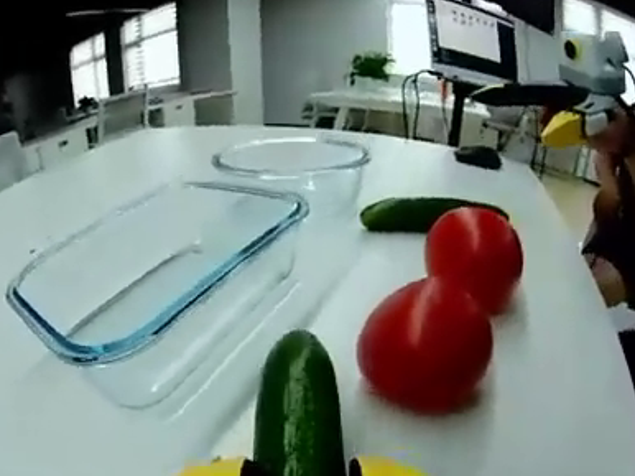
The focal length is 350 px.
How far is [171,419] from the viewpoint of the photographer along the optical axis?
150 millimetres

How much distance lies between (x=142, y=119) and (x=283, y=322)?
2.783 meters

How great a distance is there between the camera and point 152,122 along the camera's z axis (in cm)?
267.4

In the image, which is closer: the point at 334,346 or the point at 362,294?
the point at 334,346

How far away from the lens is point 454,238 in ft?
0.707

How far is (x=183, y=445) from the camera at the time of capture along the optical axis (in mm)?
137

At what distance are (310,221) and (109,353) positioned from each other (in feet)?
0.862

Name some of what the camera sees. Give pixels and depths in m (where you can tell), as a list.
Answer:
- rectangular glass dish (158, 282)
- dark green cucumber (300, 463): 0.086 m
- round glass bowl (290, 158)

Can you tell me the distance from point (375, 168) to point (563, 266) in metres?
0.325

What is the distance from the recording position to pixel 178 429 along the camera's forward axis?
0.145 meters

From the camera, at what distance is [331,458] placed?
91 mm

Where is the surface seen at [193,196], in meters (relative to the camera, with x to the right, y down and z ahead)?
(-0.107, -0.038, 0.288)

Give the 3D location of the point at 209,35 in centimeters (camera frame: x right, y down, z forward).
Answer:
(-127.0, -255.7, 364.8)

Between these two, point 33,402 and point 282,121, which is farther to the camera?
point 282,121

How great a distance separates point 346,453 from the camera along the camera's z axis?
13.8 centimetres

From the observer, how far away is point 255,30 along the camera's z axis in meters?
3.936

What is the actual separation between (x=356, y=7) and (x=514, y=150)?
272.6cm

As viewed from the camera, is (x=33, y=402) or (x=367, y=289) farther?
(x=367, y=289)
